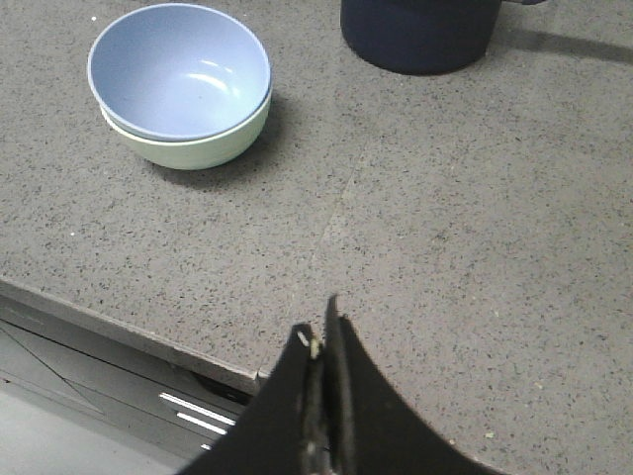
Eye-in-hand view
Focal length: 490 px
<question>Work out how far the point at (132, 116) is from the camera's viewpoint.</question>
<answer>38.9 cm</answer>
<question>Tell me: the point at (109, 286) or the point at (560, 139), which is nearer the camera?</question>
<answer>The point at (109, 286)</answer>
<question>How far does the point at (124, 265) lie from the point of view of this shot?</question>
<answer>35.1 cm</answer>
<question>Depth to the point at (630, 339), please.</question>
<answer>31.5 cm</answer>
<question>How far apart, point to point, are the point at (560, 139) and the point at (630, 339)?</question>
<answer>18.5 cm</answer>
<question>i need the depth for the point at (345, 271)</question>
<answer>34.7 cm</answer>
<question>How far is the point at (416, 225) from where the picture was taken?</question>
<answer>37.1 cm</answer>
